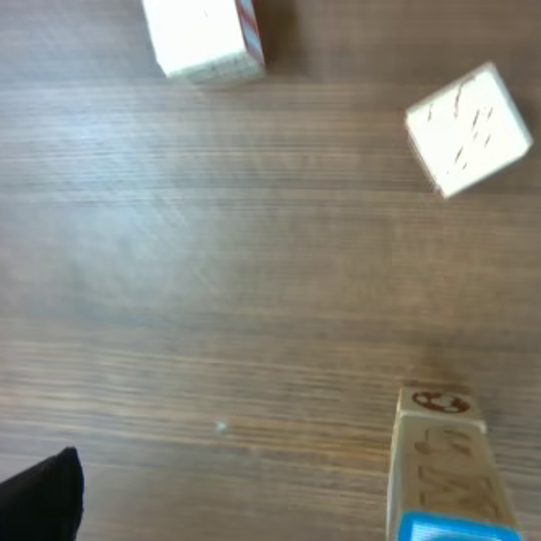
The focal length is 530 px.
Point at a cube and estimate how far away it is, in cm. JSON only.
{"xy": [467, 130], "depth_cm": 17.1}
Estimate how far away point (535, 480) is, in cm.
21.8
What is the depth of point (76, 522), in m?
0.095
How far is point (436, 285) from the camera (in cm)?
21.0
